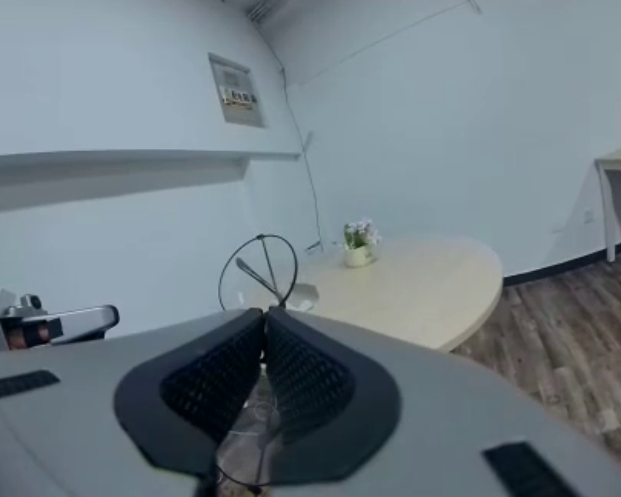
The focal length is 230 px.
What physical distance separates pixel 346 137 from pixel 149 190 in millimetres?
1600

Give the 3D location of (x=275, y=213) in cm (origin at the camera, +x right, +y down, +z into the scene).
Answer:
(-24.4, -24.8, 163.3)

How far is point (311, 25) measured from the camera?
1568 mm

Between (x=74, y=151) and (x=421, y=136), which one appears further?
(x=421, y=136)

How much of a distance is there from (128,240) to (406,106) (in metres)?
2.048

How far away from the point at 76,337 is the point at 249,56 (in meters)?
2.214

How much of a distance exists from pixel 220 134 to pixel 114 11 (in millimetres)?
969

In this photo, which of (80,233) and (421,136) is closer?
(80,233)

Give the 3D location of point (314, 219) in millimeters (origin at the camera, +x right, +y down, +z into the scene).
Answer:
(38, -261, 2106)

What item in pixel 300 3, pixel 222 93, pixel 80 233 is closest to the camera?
pixel 80 233

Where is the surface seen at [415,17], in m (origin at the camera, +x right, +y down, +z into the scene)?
(0.936, -1.735, 1.235)

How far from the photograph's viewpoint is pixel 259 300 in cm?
91.8

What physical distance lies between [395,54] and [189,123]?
167.8cm

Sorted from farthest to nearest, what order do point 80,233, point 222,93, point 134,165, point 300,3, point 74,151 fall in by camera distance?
1. point 300,3
2. point 222,93
3. point 134,165
4. point 80,233
5. point 74,151

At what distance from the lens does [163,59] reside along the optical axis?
0.844m

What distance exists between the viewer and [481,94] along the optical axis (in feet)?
4.260

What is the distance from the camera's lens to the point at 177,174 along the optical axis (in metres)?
1.093

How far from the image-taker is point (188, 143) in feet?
3.253

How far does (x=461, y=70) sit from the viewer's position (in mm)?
1286

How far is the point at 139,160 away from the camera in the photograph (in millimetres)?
894

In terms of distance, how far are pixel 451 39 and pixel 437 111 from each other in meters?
0.595

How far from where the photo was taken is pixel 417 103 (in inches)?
60.25

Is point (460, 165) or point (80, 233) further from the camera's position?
point (460, 165)
